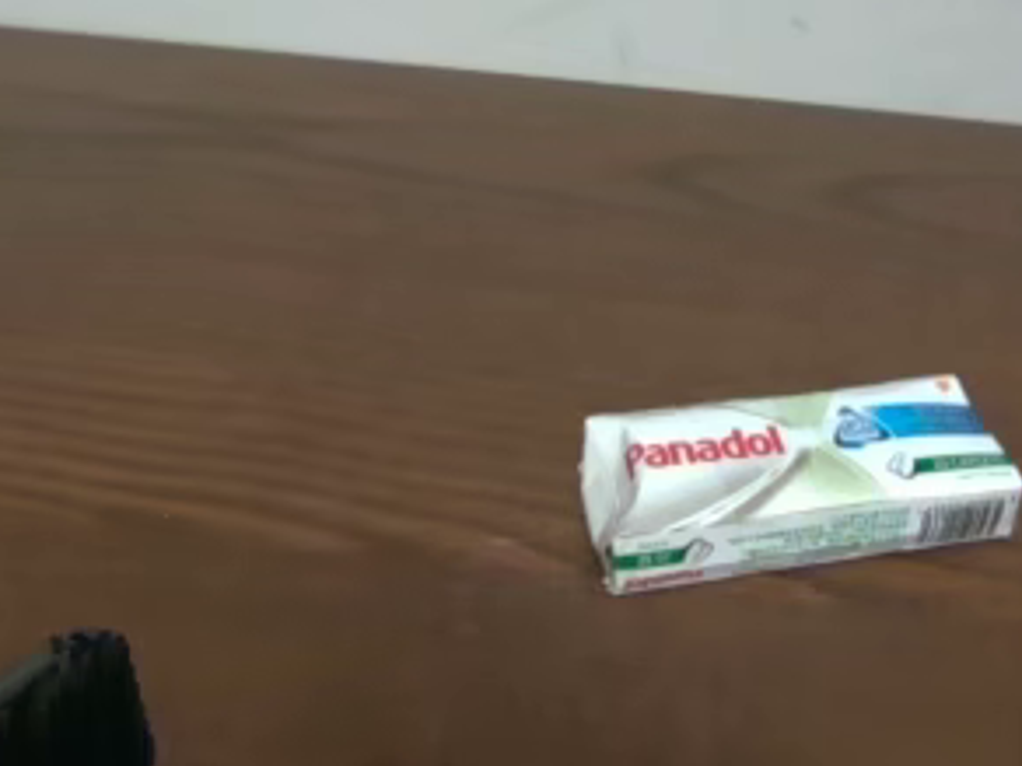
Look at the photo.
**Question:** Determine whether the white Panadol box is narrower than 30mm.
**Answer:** No.

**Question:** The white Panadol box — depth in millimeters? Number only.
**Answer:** 319

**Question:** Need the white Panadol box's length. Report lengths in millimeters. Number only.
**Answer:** 122

